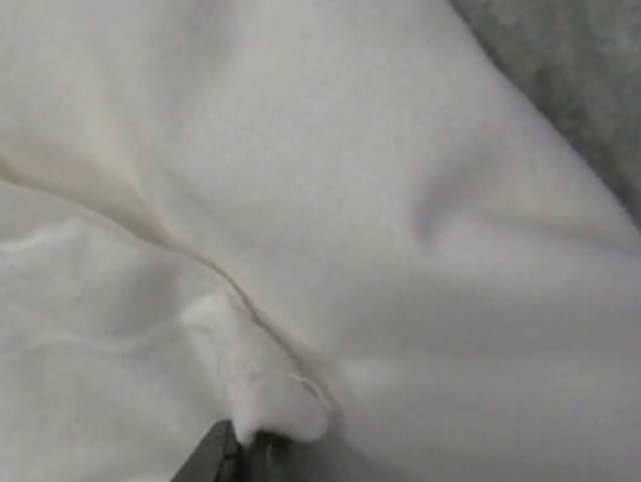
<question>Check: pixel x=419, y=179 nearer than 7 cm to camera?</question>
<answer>no</answer>
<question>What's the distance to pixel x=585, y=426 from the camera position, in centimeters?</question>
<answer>12.9 cm.</answer>
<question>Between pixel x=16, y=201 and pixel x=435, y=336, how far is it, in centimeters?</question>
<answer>It comes to 6.9 cm.</answer>
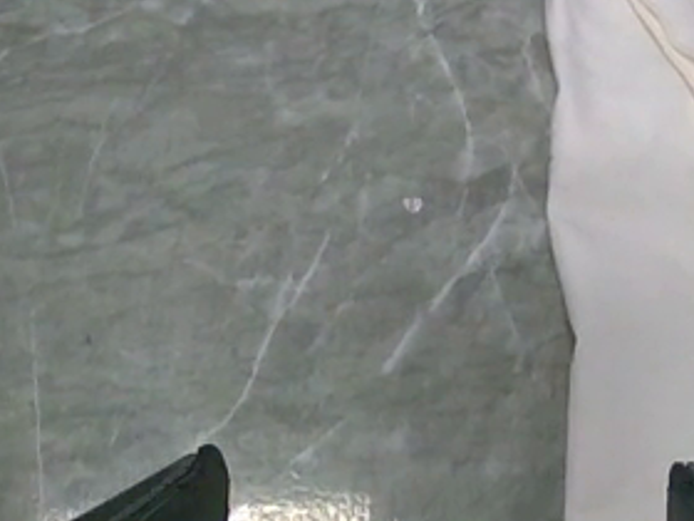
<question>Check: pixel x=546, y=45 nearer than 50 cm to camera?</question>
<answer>yes</answer>
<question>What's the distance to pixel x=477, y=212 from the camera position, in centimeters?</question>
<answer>37.4 cm.</answer>
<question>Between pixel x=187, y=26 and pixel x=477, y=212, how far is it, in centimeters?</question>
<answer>It comes to 13.6 cm.</answer>
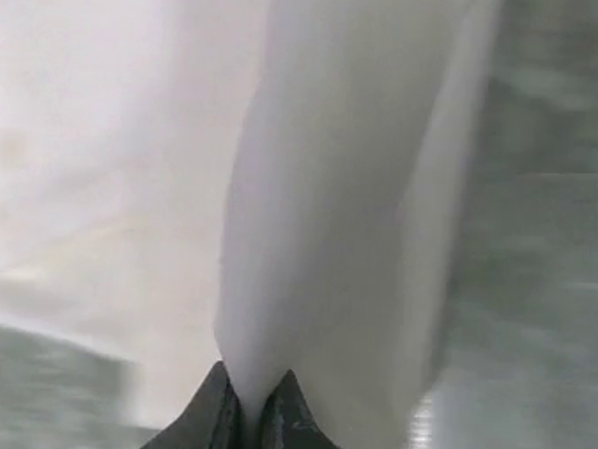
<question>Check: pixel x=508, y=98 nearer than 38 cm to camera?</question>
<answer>yes</answer>
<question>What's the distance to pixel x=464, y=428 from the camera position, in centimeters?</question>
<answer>22.9 cm.</answer>
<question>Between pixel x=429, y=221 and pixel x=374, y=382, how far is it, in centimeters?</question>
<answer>It comes to 5.5 cm.</answer>
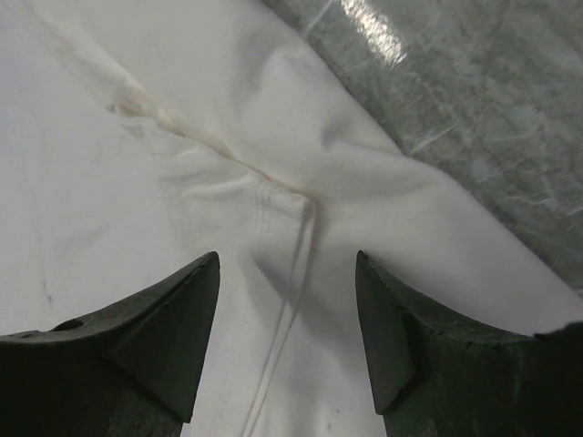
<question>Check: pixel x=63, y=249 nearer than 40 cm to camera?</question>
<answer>yes</answer>
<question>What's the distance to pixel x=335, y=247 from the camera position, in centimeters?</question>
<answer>15.4 cm.</answer>
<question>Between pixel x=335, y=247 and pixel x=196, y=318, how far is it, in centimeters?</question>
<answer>It comes to 6.6 cm.</answer>
